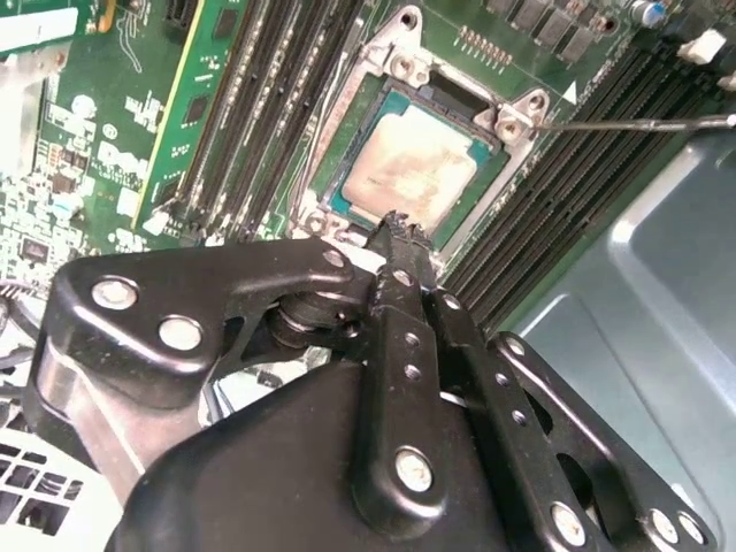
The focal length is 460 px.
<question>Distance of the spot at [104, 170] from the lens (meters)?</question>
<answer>Roughly 0.185m from the viewpoint.</answer>
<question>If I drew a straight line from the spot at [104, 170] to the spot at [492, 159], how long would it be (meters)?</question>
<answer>approx 0.158m</answer>
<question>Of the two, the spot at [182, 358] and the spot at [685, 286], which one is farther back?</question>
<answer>That's the spot at [685, 286].</answer>
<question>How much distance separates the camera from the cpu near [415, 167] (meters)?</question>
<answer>Roughly 0.176m from the viewpoint.</answer>
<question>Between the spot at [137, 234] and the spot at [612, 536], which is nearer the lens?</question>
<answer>Closer: the spot at [612, 536]</answer>
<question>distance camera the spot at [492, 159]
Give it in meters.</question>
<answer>The camera is 0.182m from the spot at [492, 159].</answer>
